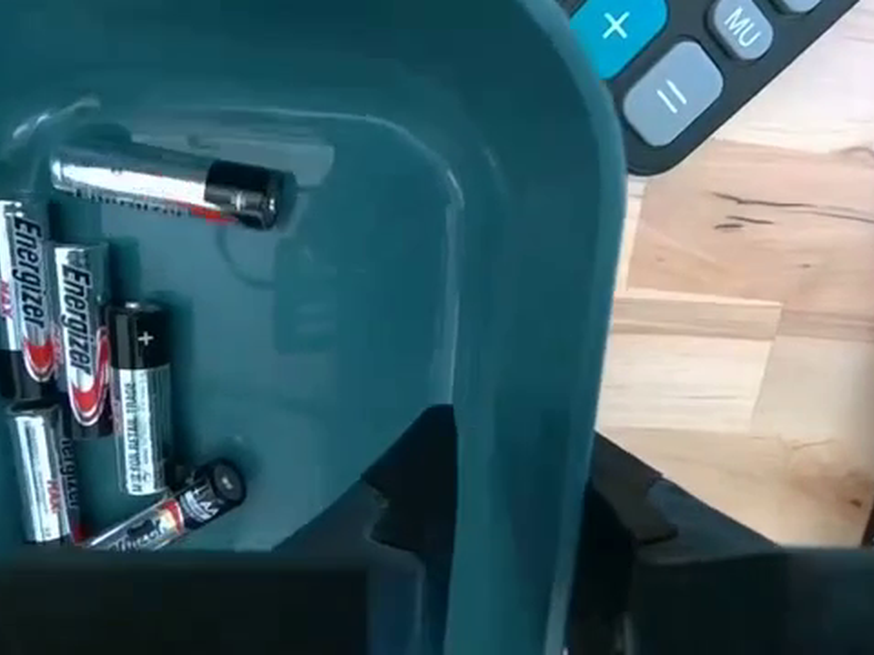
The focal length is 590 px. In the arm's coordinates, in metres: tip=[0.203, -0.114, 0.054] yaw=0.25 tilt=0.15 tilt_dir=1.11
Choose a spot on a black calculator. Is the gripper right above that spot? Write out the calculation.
Black calculator: at (689, 55)
Going straight down, the gripper lands at: (459, 373)
Offset right in the picture ~ 0.054 m
Offset up in the picture ~ 0.074 m
Picture right, in the arm's axes = (cos(yaw), sin(yaw)) = (cos(0.25), sin(0.25)) = (0.969, 0.247)
Picture up, in the arm's axes = (-sin(yaw), cos(yaw)) = (-0.247, 0.969)
Move = offset right * picture right + offset up * picture up = 0.054 * (0.969, 0.247) + 0.074 * (-0.247, 0.969) = (0.034, 0.085) m
Target = tip + move = (0.203, -0.114) + (0.034, 0.085) = (0.237, -0.029) m
Length of the move = sqrt(0.034**2 + 0.085**2) = 0.092 m
Lined up (within 0.02 m)? 0.092 >= 0.02, so no
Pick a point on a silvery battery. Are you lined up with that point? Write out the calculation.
Silvery battery: at (42, 444)
Going straight down, the gripper lands at: (459, 373)
Offset right in the picture ~ -0.103 m
Offset up in the picture ~ -0.018 m
Picture right, in the arm's axes = (cos(yaw), sin(yaw)) = (cos(0.25), sin(0.25)) = (0.969, 0.247)
Picture up, in the arm's axes = (-sin(yaw), cos(yaw)) = (-0.247, 0.969)
Move = offset right * picture right + offset up * picture up = -0.103 * (0.969, 0.247) + (-0.018) * (-0.247, 0.969) = (-0.095, -0.043) m
Target = tip + move = (0.203, -0.114) + (-0.095, -0.043) = (0.108, -0.157) m
Length of the move = sqrt((-0.095)**2 + (-0.043)**2) = 0.104 m
Lined up (within 0.02 m)? 0.104 >= 0.02, so no
